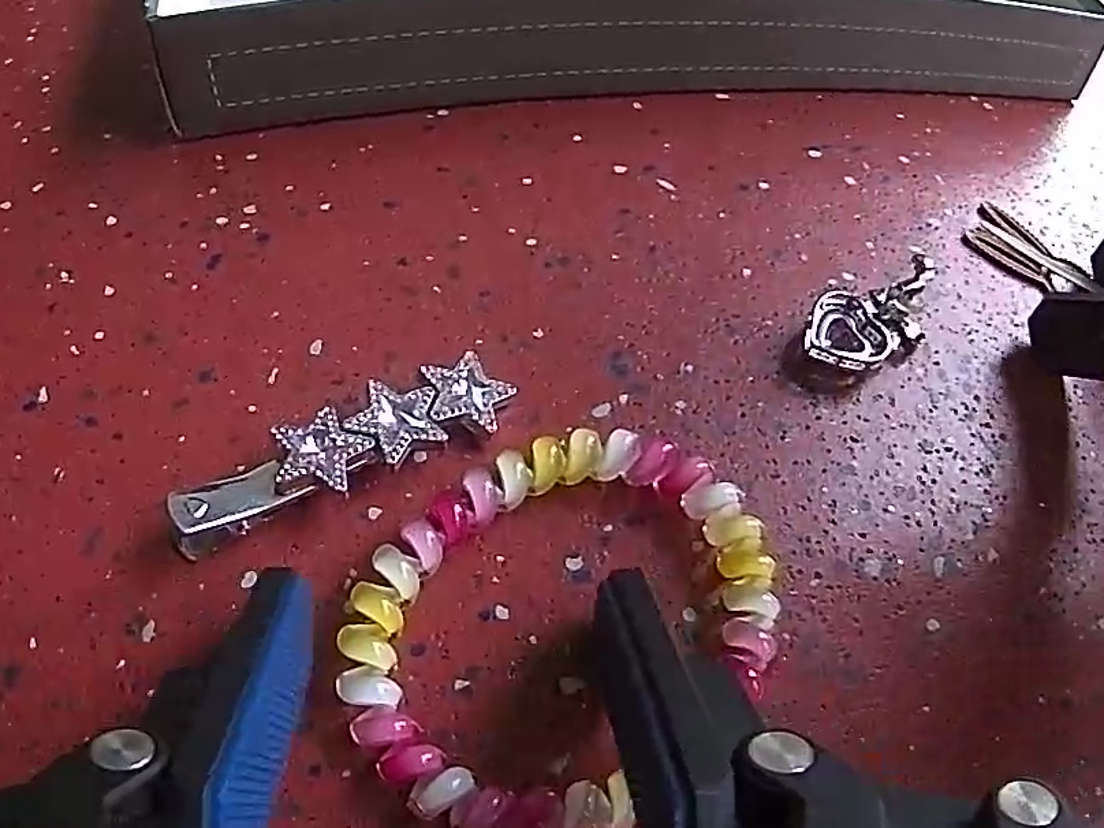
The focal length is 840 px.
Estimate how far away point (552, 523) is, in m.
0.139
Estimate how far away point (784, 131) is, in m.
0.200
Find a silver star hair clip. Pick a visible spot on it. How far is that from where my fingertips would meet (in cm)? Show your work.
Where the fingertips would meet: at (451, 594), depth ≈ 13.1 cm
Silver star hair clip: at (319, 455), depth ≈ 13.5 cm
Forward = object depth − fingertip depth = 13.5 − 13.1 = 0.4 cm
Right of the fingertips ≈ -2.2 cm
Down from the fingertips ≈ -2.2 cm
Distance = √(forward² + right² + down²) = √(0.4² + (-2.2)² + (-2.2)²) = 3.1 cm
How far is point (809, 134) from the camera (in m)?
0.200
